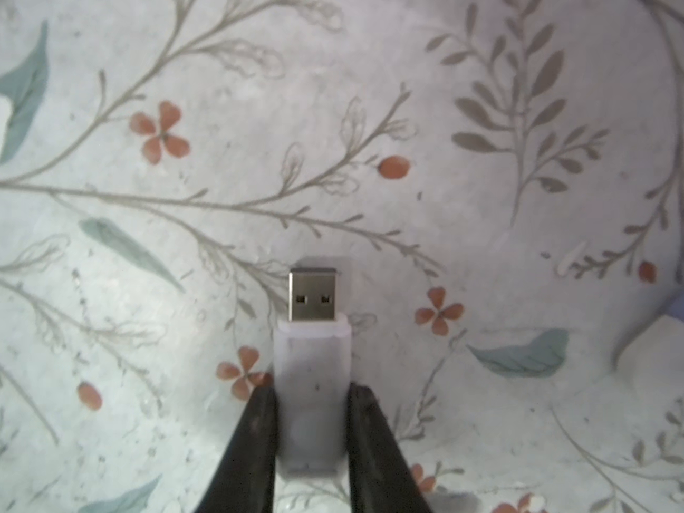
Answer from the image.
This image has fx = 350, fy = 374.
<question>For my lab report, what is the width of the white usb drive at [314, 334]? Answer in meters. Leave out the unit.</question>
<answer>0.019</answer>
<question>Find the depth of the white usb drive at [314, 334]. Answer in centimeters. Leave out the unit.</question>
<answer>8.8</answer>
